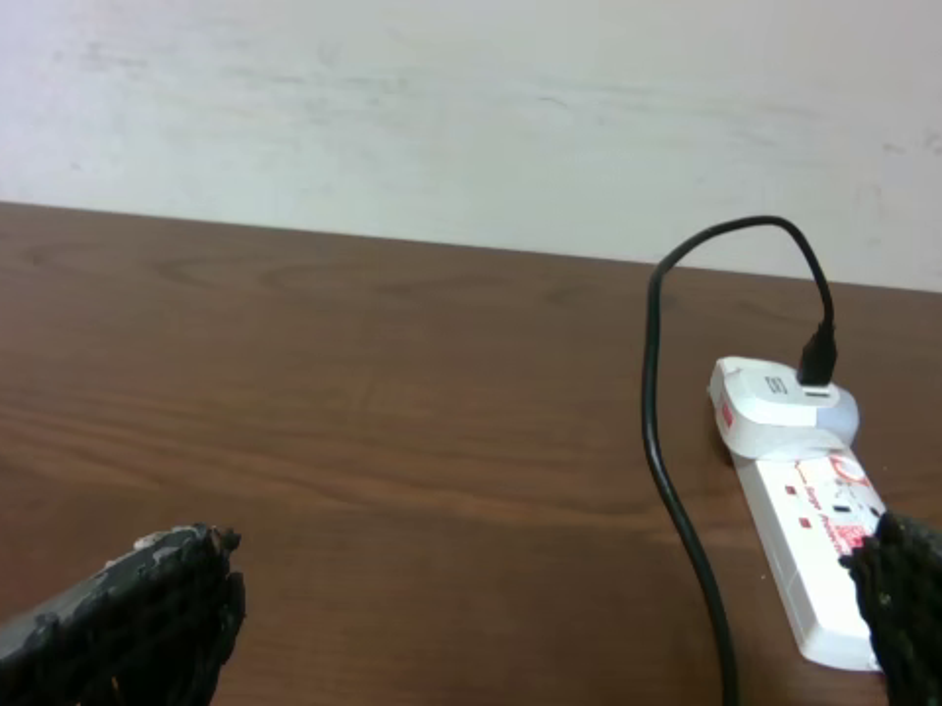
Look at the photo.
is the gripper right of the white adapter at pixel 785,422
no

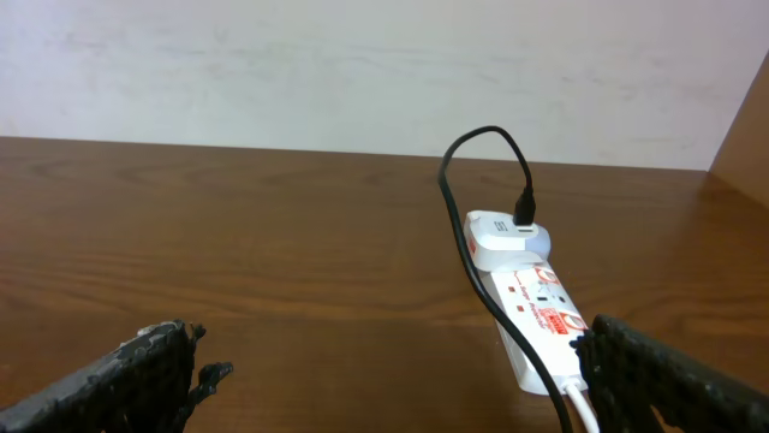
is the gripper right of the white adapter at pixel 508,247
no

